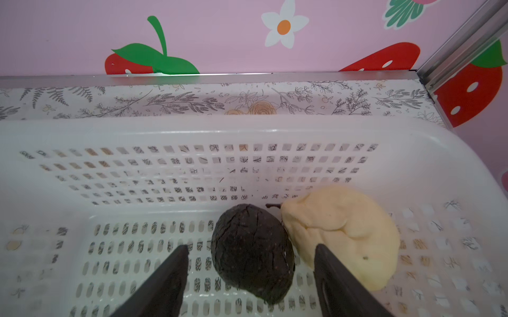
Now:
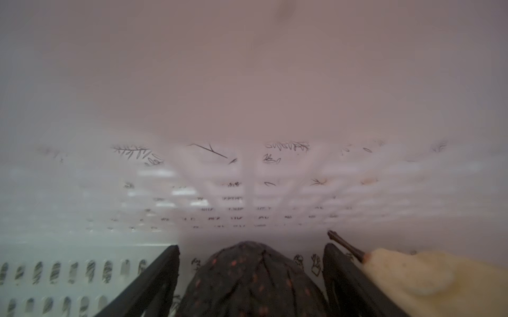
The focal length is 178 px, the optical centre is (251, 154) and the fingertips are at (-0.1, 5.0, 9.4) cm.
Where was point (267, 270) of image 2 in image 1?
[247, 212]
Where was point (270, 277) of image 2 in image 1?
[248, 214]
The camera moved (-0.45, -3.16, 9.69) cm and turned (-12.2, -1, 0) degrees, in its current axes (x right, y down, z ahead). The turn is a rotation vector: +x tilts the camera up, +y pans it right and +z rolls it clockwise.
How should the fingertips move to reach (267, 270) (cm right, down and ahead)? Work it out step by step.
Same point in image 1: (247, 212)
Lens distortion: small
Without the rotation = (247, 212) rotated by (12.2, 1, 0) degrees = (250, 172)
Parallax in y = 172 - 270 = -98 px
Pixels from centre = 172 - 154 = 18 px
Depth = (focal length · move down - pixels from centre · move ahead) / parallax = (178 · (-3.16) - 18 · 9.69) / (-98) = (-562.48 - 174.42) / (-98) = -736.9 / (-98) = 7.5 cm
Right of the camera ≈ 0.7 cm
Down from the camera ≈ 4.6 cm
Offset = (right, down, depth) - fingertips = (0.7, 4.6, 7.5) - (-0.1, 5.0, 9.4) = (0.8, -0.4, -1.9) cm
Would the fingertips close on that exact spot? maybe
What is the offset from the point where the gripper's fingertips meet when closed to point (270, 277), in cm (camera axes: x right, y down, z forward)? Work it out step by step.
Same point in image 1: (248, 214)
Lens distortion: small
Without the rotation = (248, 214) rotated by (12.2, 1, 0) degrees = (251, 174)
Parallax in y = 174 - 277 = -103 px
Pixels from centre = 174 - 154 = 20 px
Depth = (focal length · move down - pixels from centre · move ahead) / parallax = (178 · (-3.16) - 20 · 9.69) / (-103) = (-562.48 - 193.8) / (-103) = -756.28 / (-103) = 7.3 cm
Right of the camera ≈ 0.8 cm
Down from the camera ≈ 4.8 cm
Offset = (right, down, depth) - fingertips = (0.8, 4.8, 7.3) - (-0.1, 5.0, 9.4) = (0.9, -0.2, -2.1) cm
Would the fingertips close on that exact spot? maybe
